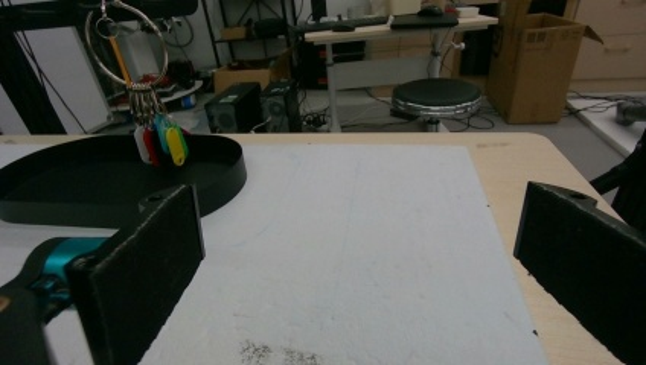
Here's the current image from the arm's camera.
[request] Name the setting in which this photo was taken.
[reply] A cluttered workshop or lab
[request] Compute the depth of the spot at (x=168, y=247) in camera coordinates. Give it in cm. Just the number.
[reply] 7.5
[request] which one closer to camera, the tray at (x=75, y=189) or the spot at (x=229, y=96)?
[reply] tray at (x=75, y=189)
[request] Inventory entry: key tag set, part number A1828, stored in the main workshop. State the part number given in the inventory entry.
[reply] The part number is A1828.
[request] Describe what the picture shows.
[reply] Between two black gripper jaws, a table with a white covering is seen, with a black tray and a metal ring of colourful key tags at the left, and a stool, a desk and cardboard boxes in the background.
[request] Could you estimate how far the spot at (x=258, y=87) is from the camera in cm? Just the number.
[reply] 196.2
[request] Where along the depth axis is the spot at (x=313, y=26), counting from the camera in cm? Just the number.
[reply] 156.6
